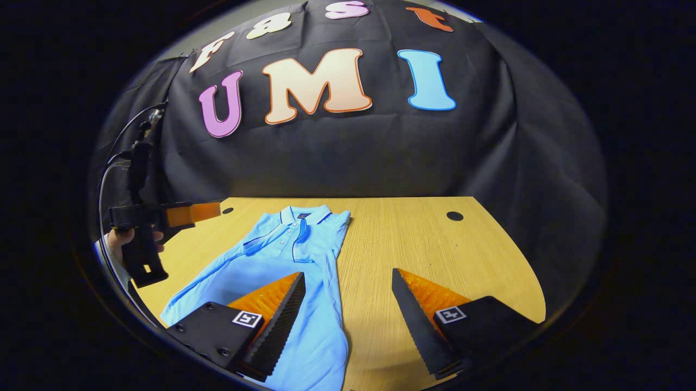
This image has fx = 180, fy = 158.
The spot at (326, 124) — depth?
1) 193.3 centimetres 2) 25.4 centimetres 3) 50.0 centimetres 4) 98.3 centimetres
3) 50.0 centimetres
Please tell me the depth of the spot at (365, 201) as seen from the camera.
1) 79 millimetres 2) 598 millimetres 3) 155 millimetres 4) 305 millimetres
2) 598 millimetres
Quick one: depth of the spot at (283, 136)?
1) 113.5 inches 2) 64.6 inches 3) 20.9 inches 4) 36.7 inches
3) 20.9 inches
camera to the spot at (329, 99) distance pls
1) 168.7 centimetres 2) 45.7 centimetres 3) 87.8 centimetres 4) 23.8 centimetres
2) 45.7 centimetres
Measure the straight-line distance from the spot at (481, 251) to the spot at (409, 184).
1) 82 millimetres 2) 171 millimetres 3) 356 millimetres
3) 356 millimetres
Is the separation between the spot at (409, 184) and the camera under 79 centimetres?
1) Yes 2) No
1) Yes
